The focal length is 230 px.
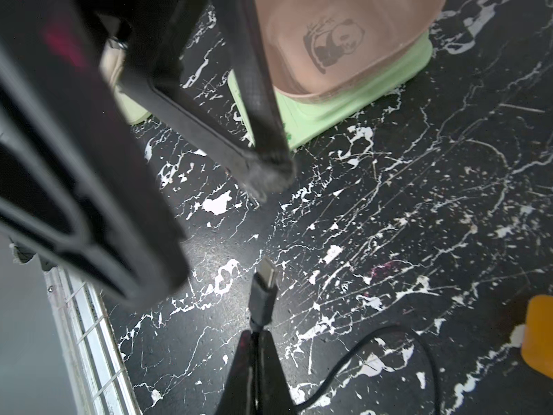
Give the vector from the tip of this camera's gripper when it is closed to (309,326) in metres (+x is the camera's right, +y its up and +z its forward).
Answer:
(0.038, -0.055, 0.131)

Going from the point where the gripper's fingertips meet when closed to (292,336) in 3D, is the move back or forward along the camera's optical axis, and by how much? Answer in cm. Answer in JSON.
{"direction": "forward", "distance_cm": 13.4}

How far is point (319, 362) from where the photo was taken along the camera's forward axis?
21.7 centimetres

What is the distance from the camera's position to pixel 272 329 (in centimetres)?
23.5

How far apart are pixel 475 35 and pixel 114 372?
20.84 inches

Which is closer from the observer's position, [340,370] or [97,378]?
[340,370]

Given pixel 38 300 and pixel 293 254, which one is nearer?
pixel 293 254

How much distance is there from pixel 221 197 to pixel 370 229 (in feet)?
0.556

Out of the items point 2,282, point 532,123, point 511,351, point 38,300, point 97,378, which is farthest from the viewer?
point 2,282

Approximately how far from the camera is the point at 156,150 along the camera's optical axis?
1.092 feet

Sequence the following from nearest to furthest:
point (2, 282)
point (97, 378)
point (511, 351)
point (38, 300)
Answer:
point (511, 351) → point (97, 378) → point (38, 300) → point (2, 282)

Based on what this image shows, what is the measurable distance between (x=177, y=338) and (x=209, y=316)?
0.052 meters

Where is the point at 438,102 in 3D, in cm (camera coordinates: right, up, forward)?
(14.9, 9.0, 22.9)

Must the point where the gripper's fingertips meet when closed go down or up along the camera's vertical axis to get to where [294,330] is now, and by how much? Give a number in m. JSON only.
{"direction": "down", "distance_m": 0.061}

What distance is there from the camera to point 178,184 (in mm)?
308

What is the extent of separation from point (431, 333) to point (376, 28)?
25.0 cm

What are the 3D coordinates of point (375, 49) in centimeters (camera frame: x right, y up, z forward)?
(8.7, 13.0, 21.5)

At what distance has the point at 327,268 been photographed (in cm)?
23.1

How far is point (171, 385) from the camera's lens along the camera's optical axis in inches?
10.16

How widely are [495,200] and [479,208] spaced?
1.3cm

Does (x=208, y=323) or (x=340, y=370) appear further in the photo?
(x=208, y=323)

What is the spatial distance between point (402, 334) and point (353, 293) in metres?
0.047

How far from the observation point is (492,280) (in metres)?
0.193

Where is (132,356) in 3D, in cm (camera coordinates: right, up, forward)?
(-18.6, -17.8, 28.1)

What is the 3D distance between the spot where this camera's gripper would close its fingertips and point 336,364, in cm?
15.6

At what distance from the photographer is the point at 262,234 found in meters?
0.258

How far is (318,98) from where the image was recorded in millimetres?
196
